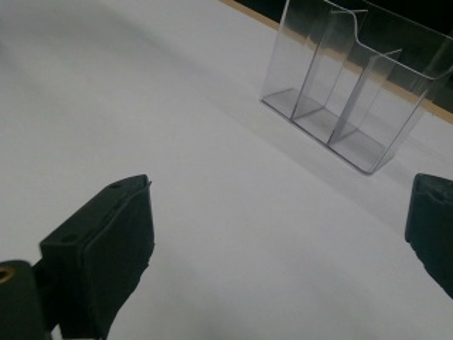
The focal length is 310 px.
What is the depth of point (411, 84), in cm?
19.9
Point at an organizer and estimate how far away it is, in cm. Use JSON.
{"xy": [361, 64], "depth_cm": 21.6}
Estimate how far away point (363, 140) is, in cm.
23.7
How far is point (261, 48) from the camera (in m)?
0.404
